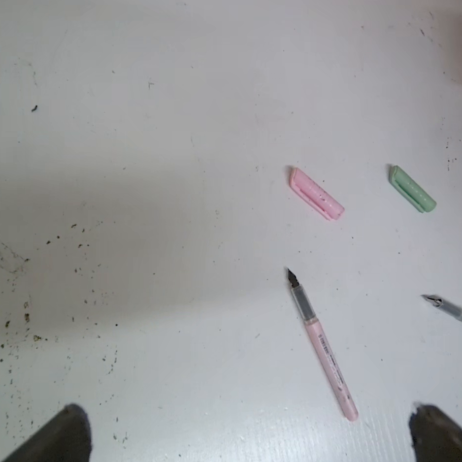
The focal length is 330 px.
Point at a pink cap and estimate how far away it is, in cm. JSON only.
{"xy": [304, 186], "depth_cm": 29.4}
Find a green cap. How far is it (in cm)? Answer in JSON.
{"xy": [399, 179], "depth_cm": 33.7}
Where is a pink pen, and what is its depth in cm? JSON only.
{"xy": [308, 314], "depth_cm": 27.0}
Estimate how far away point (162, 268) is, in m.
0.244
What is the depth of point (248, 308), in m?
0.261
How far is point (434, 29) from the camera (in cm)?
42.7
